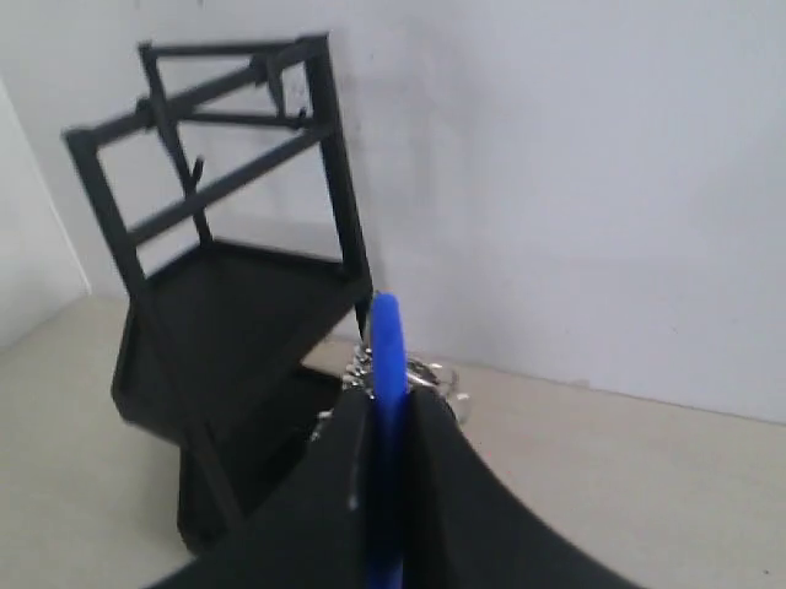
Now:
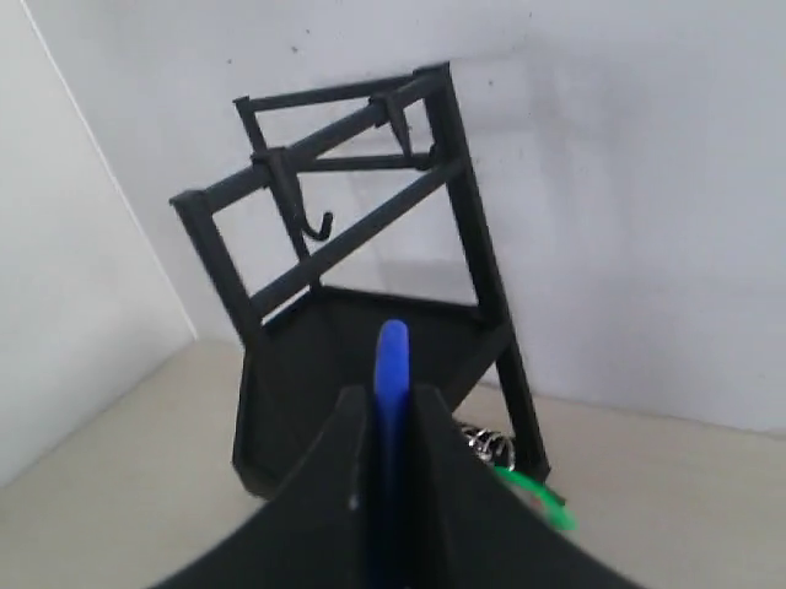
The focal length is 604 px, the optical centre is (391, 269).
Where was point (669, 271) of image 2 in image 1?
[505, 241]
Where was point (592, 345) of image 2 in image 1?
[447, 302]
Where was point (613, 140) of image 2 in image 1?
[463, 128]
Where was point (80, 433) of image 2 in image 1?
out of view
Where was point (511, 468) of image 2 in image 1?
hidden
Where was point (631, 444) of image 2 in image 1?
[472, 386]
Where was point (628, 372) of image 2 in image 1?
[474, 326]
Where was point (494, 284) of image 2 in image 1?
[357, 241]
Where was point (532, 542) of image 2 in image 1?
on the gripper
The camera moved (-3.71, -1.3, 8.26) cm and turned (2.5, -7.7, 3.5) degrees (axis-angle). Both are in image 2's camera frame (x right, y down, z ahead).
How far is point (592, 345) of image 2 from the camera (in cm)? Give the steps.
Match in image 1: (447, 302)
Lens distortion: small
Without the rotation = (447, 302) rotated by (-2.5, 7.7, -3.5) degrees = (533, 323)
Disparity in x = 533 - 592 = -59 px
Pixels from centre = 533 - 391 = 142 px
Depth = (focal length × move right - pixels from centre × move ahead) / disparity = (604 × (-3.71) - 142 × 8.26) / (-59) = (-2240.84 - 1172.92) / (-59) = -3413.76 / (-59) = 57.9 cm
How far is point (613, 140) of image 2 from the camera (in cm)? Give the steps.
Match in image 1: (463, 128)
Lens distortion: small
Without the rotation = (463, 128) rotated by (-2.5, 7.7, -3.5) degrees = (538, 146)
Disparity in x = 538 - 613 = -75 px
Pixels from centre = 538 - 391 = 147 px
Depth = (focal length × move right - pixels from centre × move ahead) / disparity = (604 × (-3.71) - 147 × 8.26) / (-75) = (-2240.84 - 1214.22) / (-75) = -3455.06 / (-75) = 46.1 cm
